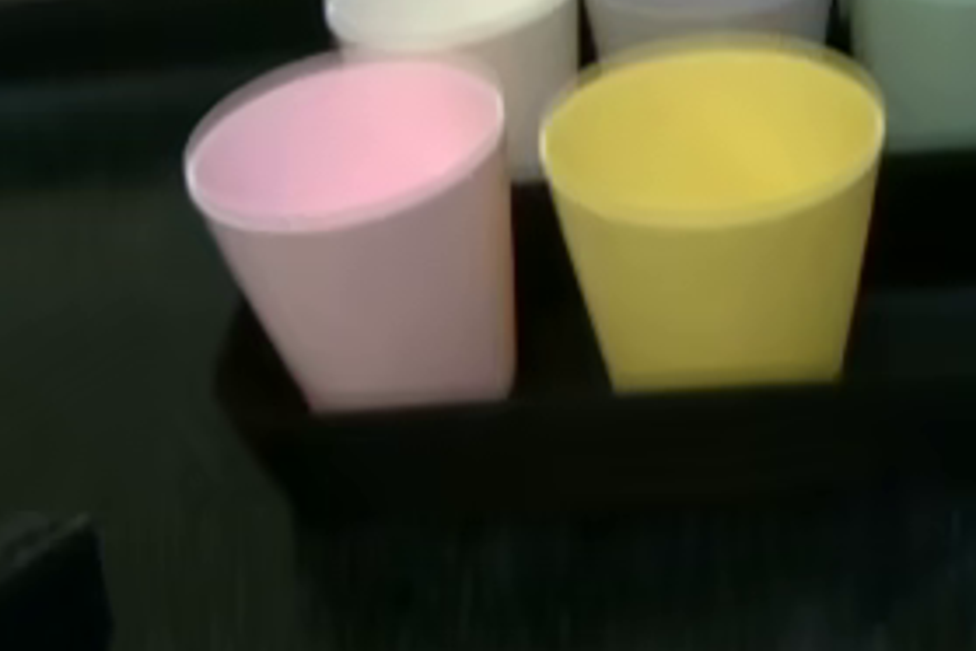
(1) How wide does the pink cup at (x=348, y=169) measure, in inches? Leave out the unit.
Solution: 2.6
(2) Would you say the yellow cup at (x=715, y=138) is wider than 4 inches? Answer yes or no.
Solution: no
